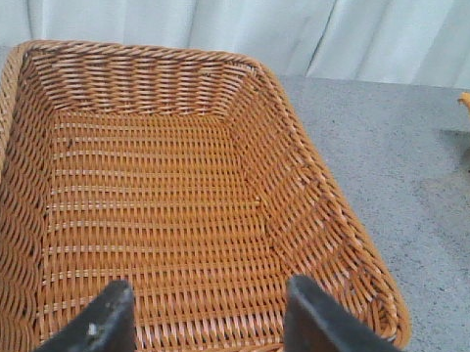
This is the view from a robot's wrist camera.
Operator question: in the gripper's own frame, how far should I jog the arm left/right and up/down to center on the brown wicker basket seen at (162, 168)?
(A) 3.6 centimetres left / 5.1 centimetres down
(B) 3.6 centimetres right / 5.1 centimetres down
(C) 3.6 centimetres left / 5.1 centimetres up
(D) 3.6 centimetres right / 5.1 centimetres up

A

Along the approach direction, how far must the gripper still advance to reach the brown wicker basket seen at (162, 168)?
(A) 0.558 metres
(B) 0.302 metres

B

